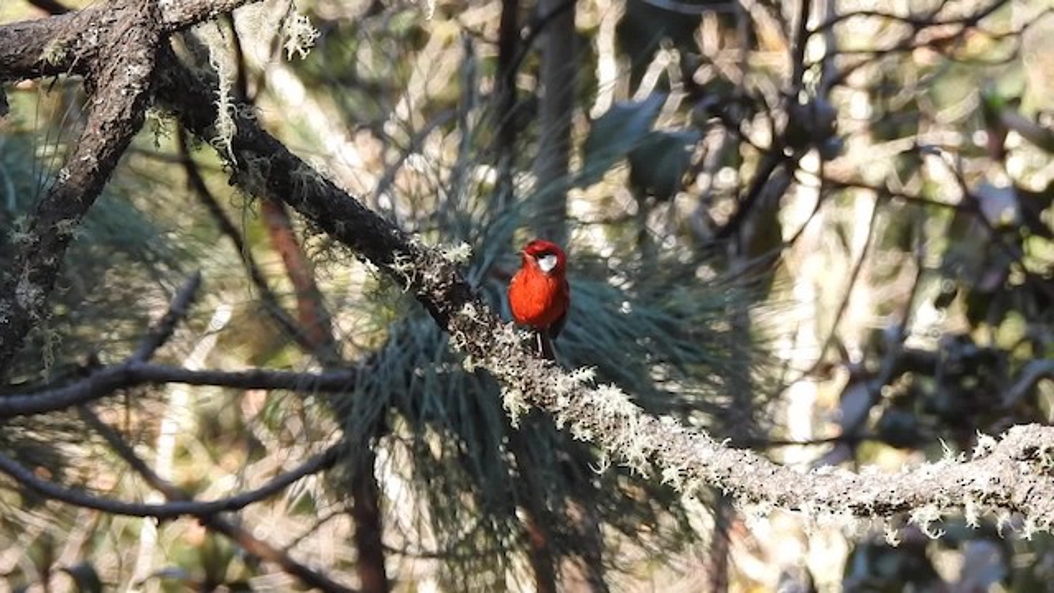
Please tell me how long the white lichen tuft seen at (223, 101) is. Measure in m. Number only.
=> 0.10
